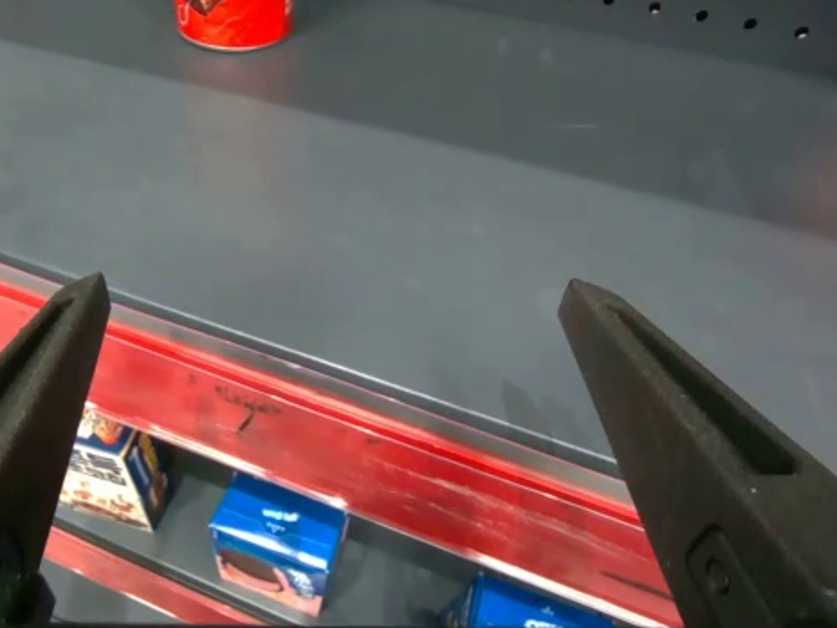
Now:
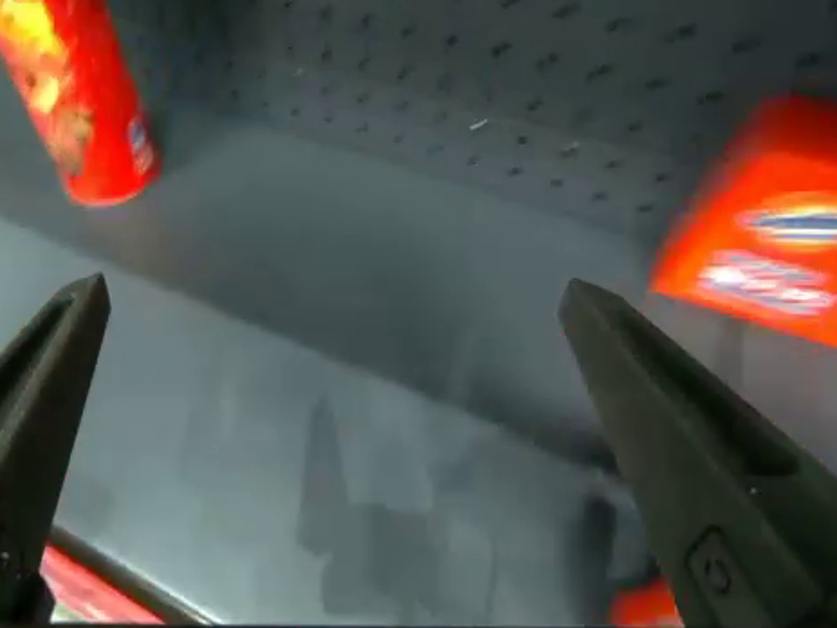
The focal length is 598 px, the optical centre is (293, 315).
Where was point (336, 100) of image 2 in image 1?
out of view
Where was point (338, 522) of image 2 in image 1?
[652, 302]
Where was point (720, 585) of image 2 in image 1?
on the gripper
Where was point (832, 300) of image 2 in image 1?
out of view
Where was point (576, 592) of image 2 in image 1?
out of view
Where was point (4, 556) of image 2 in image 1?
on the gripper
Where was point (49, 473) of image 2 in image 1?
on the gripper
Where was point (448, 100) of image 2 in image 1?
out of view
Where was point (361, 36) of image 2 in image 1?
out of view
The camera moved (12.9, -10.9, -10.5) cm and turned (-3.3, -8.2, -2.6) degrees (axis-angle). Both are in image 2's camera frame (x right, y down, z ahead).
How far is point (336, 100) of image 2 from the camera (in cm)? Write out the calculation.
In image 1: out of view, so can't triangulate
Depth by eye ≈ 42.1 cm
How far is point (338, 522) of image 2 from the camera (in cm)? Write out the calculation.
In image 1: (652, 302)
Lens distortion: small
Corrected for the turn = (652, 302) rotated by (3.3, 8.2, 2.6) degrees = (782, 284)
Parallax in x = 782 − 338 = 444 px
Pixels from centre = 782 − 293 = 489 px
Depth = (focal length × move right − pixels from centre × move ahead) / parallax = (598 × 12.9 − 489 × (-10.5)) / 444 = (7714.2 − (-5134.5)) / 444 = 12848.7 / 444 = 28.9 cm
